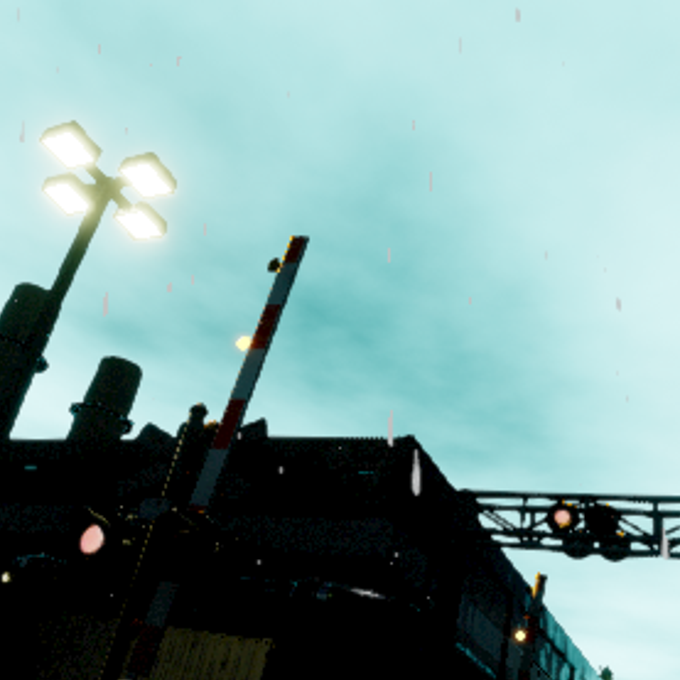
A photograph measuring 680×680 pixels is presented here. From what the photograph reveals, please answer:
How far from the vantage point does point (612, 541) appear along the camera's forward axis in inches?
635

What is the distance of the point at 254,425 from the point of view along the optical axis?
848cm

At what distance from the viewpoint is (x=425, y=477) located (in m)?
22.0

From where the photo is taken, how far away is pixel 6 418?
11.0 m

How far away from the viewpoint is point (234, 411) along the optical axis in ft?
28.1

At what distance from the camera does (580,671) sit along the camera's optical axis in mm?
37315

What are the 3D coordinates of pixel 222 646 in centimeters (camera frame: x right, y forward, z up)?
(-233, 1505, -619)

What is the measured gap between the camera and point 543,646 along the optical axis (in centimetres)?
3282

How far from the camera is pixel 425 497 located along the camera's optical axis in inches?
878

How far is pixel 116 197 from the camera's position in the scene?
13449 millimetres
